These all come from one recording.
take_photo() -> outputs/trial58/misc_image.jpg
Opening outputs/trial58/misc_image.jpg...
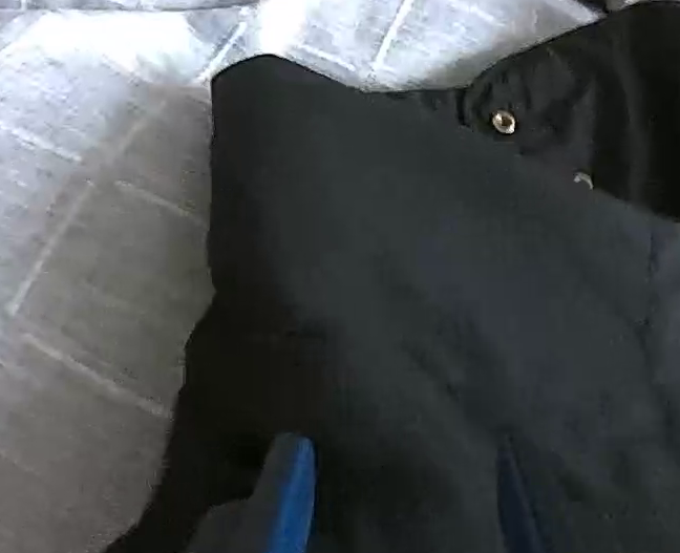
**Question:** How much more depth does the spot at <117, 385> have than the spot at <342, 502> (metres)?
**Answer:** 0.031 meters

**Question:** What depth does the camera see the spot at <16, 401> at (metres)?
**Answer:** 0.156 meters

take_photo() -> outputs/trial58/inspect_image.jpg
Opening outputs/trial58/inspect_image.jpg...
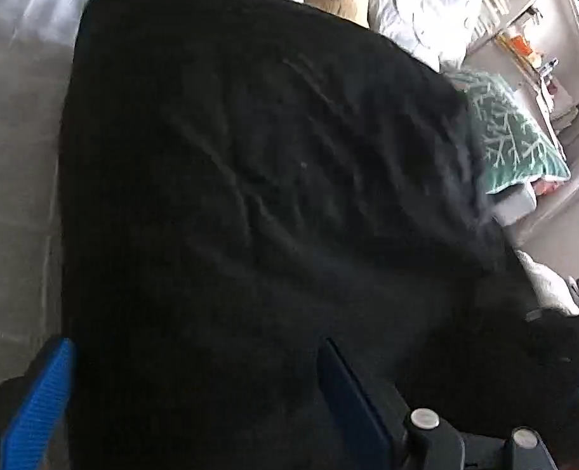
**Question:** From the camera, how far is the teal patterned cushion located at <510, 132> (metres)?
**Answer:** 0.770 meters

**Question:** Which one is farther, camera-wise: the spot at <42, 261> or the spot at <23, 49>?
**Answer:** The spot at <23, 49>

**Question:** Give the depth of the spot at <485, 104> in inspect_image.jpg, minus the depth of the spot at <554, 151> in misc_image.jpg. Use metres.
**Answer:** 0.520 meters

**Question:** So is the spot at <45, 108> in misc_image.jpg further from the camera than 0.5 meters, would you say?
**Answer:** No

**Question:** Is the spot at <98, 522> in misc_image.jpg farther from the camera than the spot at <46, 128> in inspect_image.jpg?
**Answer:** No

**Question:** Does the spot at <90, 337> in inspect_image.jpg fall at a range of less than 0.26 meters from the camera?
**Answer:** Yes

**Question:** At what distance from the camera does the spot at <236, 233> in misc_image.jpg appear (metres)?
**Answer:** 0.175 meters

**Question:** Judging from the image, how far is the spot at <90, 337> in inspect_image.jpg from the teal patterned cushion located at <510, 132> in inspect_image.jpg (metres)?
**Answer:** 0.917 meters

